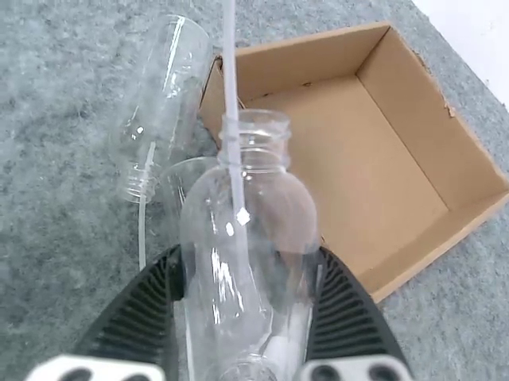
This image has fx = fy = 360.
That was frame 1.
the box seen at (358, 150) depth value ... 29.2 centimeters.
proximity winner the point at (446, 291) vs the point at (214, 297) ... The point at (214, 297).
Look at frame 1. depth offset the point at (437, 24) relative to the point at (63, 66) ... 16.6 centimeters.
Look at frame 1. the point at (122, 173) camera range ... 21.7 centimeters.
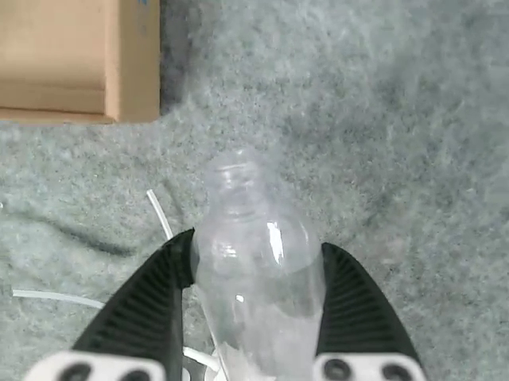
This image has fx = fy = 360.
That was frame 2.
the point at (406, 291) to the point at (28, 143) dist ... 21.3 centimeters.
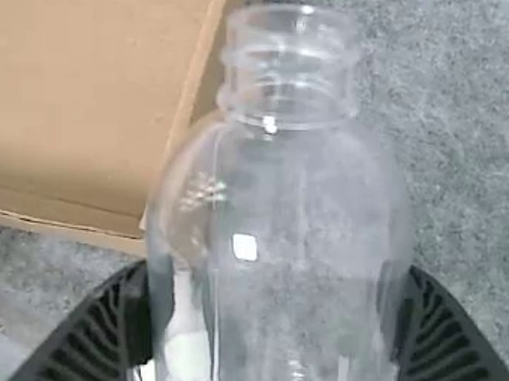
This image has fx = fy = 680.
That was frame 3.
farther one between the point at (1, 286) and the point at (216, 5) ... The point at (1, 286).
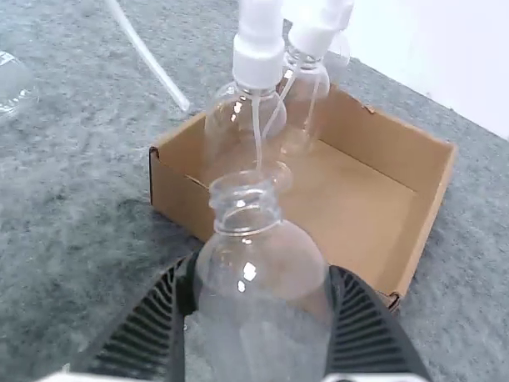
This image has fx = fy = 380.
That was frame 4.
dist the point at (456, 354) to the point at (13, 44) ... 41.8 centimeters.
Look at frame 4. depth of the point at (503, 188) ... 29.6 centimeters.
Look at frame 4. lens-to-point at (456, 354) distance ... 20.3 centimeters.
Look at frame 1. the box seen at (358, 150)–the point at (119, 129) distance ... 18.1 centimeters.
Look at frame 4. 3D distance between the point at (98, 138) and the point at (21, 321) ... 13.9 centimeters.
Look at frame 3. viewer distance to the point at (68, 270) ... 25.1 centimeters.
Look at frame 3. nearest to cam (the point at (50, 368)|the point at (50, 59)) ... The point at (50, 368).
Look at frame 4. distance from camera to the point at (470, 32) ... 39.3 centimeters.
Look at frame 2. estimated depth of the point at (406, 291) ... 19.8 centimeters.
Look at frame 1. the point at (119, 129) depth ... 23.0 centimeters.
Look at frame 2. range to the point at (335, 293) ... 10.1 centimeters.
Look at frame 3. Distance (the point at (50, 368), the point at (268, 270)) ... 4.1 centimeters.
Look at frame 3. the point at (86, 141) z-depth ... 26.2 centimeters.
